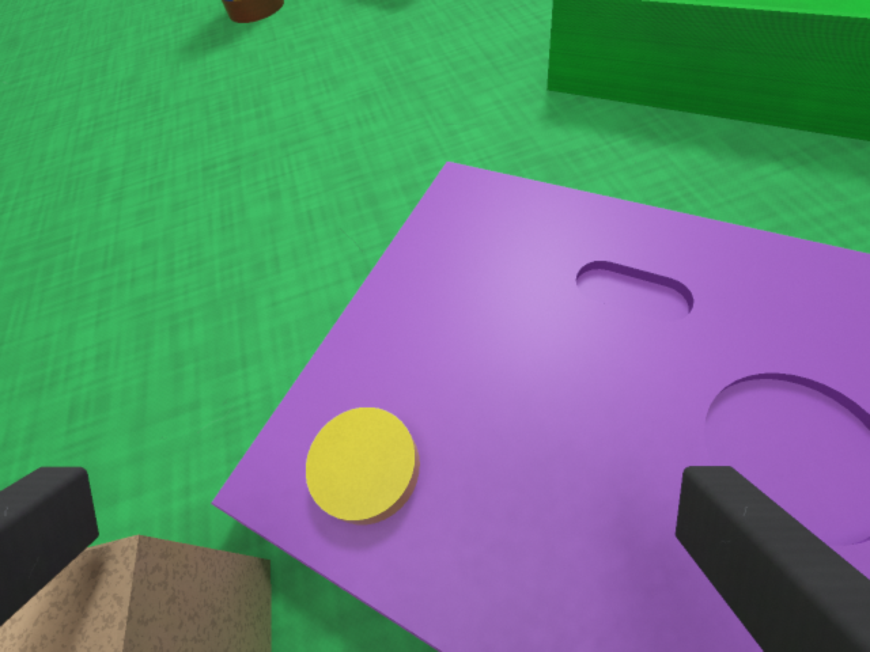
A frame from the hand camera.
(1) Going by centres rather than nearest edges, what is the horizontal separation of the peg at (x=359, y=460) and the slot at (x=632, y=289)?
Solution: 10 cm
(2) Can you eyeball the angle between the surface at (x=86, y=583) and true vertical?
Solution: 90 deg
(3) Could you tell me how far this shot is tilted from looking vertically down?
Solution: 33 deg
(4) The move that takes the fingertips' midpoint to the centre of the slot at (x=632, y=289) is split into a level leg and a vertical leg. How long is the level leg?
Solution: 10 cm
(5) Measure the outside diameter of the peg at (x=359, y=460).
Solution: 3 cm
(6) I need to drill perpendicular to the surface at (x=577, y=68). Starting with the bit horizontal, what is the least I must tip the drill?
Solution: 0 deg
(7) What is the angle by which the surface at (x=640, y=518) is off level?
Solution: 0 deg
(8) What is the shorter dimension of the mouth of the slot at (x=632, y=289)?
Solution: 2 cm
